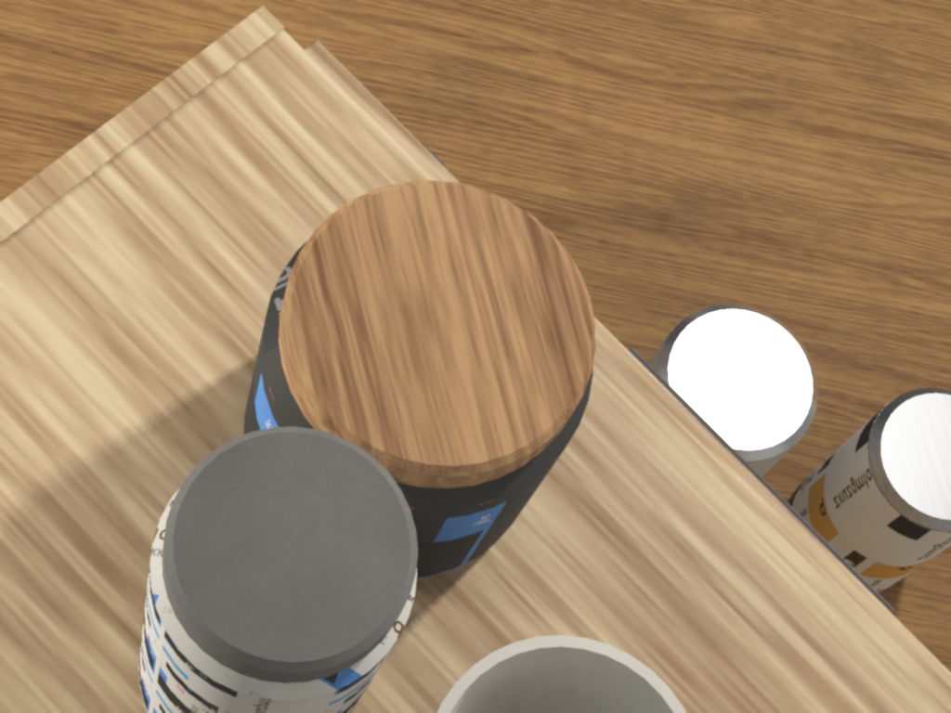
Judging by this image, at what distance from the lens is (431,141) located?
1030mm

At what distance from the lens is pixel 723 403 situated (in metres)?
0.886

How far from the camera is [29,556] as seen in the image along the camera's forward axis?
0.582 meters

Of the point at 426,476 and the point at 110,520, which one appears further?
the point at 110,520

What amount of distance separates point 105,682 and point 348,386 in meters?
0.128

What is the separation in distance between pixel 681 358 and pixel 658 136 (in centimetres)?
20.2

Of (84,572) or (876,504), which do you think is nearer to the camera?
(84,572)

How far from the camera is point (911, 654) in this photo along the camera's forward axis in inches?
24.88

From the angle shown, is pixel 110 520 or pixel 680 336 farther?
pixel 680 336

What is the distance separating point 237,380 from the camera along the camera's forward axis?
61.2cm

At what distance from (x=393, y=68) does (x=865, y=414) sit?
0.978ft

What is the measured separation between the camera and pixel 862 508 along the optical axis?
898 millimetres

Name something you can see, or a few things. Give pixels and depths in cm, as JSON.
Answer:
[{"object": "can", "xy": [887, 489], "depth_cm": 87.4}]

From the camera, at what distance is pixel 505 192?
40.45 inches

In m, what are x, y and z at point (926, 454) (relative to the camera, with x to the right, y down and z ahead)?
(0.196, 0.043, 0.881)

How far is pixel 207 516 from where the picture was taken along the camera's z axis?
45.2 cm

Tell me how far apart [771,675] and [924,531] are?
291 mm

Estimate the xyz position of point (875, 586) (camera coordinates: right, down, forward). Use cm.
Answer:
(19.0, 10.9, 96.3)
